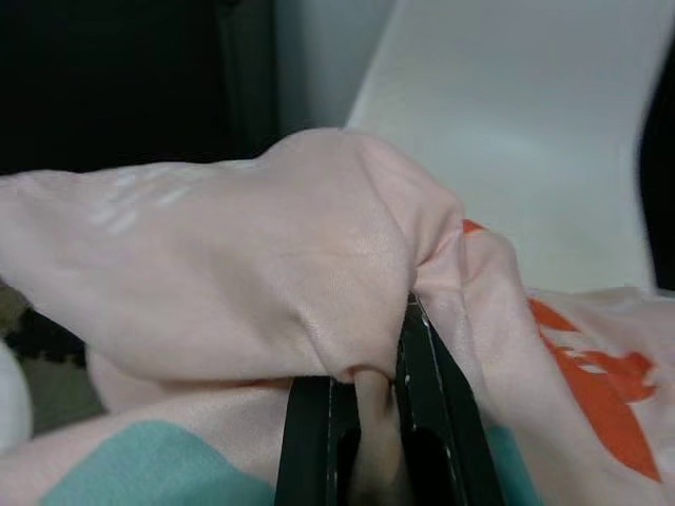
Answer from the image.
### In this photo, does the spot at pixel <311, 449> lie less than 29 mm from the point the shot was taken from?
No

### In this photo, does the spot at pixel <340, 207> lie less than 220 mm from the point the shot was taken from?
Yes

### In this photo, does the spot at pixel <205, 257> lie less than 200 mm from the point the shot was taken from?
Yes

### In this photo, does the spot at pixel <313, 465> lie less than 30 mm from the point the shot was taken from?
No

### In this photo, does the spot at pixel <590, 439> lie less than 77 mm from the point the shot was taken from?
No

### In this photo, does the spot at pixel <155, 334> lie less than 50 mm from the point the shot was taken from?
No

